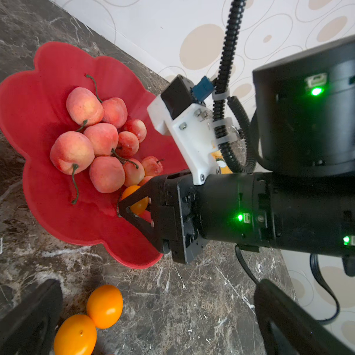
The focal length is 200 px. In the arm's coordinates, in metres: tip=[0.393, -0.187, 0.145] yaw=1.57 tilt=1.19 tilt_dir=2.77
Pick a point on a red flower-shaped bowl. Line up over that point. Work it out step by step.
Red flower-shaped bowl: pixel (48, 92)
Where the gripper would land: (54, 301)
Offset right in the picture ≈ -0.068 m
Offset up in the picture ≈ 0.174 m
Picture right, in the arm's axes = (cos(yaw), sin(yaw)) = (cos(1.57), sin(1.57)) = (0.001, 1.000)
Picture up, in the arm's axes = (-sin(yaw), cos(yaw)) = (-1.000, 0.001)
Move = offset right × picture right + offset up × picture up = -0.068 × (0.001, 1.000) + 0.174 × (-1.000, 0.001) = (-0.174, -0.068) m
New position = tip + move = (0.393, -0.187) + (-0.174, -0.068) = (0.219, -0.255) m
Length of the move = √((-0.174)² + (-0.068)²) = 0.187 m
Lined up before the move (within 0.02 m)? 0.187 ≥ 0.02, so no
